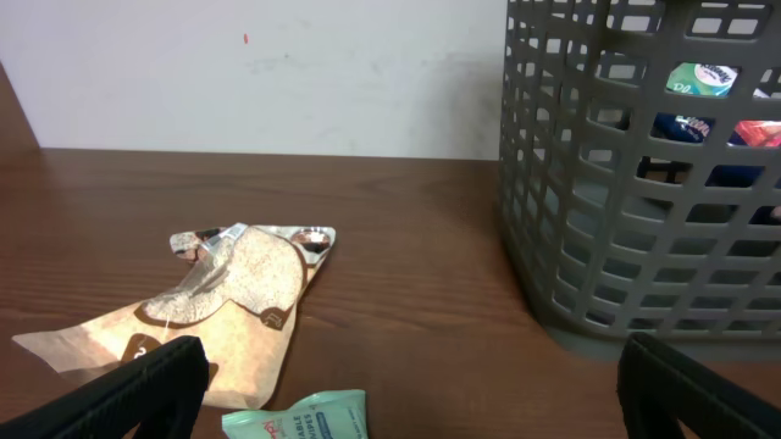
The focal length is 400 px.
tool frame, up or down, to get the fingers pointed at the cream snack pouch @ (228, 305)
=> down
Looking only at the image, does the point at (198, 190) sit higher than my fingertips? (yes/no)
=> yes
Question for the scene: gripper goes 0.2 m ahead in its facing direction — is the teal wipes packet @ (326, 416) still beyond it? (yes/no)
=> no
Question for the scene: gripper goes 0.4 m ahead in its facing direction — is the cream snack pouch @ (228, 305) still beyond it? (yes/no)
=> no
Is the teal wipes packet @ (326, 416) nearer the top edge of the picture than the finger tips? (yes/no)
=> no
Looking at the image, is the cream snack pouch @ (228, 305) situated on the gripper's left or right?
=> left
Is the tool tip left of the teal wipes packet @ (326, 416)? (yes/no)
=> no
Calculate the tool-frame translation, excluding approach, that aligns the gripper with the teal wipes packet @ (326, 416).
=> left by 0.038 m, then down by 0.128 m
